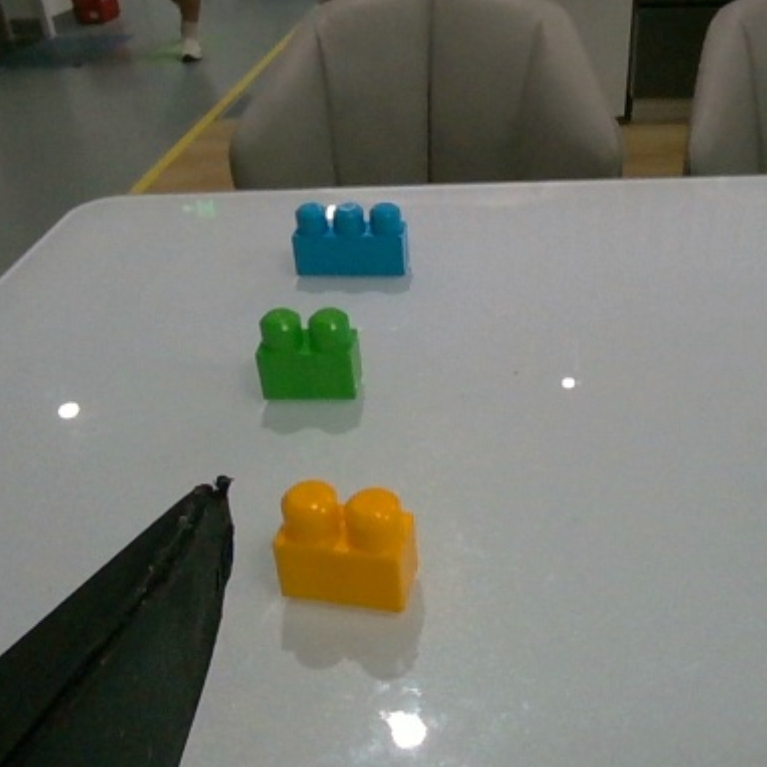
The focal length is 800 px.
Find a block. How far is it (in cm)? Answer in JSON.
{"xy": [348, 553], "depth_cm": 38.2}
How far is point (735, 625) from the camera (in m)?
0.389
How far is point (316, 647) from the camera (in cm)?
38.3
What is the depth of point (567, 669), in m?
0.371
